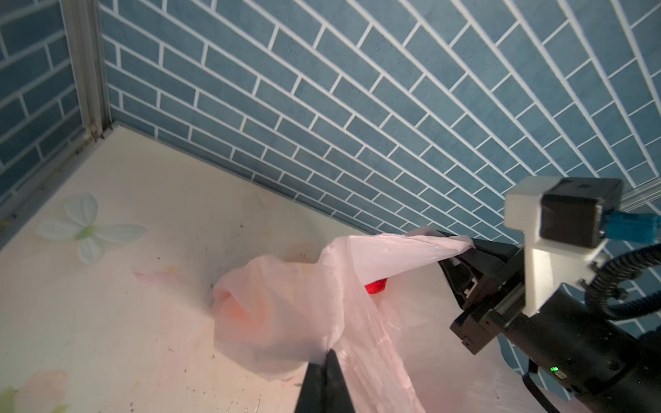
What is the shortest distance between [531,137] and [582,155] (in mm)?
158

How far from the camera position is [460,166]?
1.863ft

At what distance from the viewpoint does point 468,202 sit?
2.170 feet

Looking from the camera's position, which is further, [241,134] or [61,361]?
[241,134]

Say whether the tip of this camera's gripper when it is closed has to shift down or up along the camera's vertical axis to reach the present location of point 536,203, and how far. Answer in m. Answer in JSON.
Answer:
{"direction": "up", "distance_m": 0.063}

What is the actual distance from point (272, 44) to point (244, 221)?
0.311m

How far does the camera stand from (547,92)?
0.439 metres

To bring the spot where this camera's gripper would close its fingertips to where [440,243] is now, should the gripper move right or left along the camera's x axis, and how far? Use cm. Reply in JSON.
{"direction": "right", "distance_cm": 10.5}

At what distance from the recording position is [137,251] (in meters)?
0.370

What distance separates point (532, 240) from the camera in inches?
5.80

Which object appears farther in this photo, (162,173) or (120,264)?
(162,173)

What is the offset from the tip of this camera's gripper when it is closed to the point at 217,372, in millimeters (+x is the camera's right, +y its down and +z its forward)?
(-155, 154, 252)

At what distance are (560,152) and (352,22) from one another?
0.558 m

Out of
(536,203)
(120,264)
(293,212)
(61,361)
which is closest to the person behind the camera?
(536,203)

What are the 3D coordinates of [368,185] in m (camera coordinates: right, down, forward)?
(0.125, -0.100, 0.617)

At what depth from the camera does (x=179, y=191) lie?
1.510 feet

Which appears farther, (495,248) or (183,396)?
(183,396)

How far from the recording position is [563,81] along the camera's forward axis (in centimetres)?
42.6

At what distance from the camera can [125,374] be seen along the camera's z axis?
0.962 feet

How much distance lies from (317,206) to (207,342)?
42.1cm

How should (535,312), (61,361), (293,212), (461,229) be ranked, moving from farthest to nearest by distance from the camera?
(461,229), (293,212), (61,361), (535,312)

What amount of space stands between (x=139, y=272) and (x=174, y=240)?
2.77 inches

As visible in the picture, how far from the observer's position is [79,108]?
1.400ft

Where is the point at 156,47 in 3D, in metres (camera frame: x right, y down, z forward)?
(-0.278, -0.281, 0.390)

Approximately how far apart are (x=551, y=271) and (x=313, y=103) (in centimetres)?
43.0

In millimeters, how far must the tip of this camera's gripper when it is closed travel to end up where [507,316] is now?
155

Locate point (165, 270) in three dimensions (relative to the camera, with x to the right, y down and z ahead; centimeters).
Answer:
(-25.4, 6.7, 37.7)
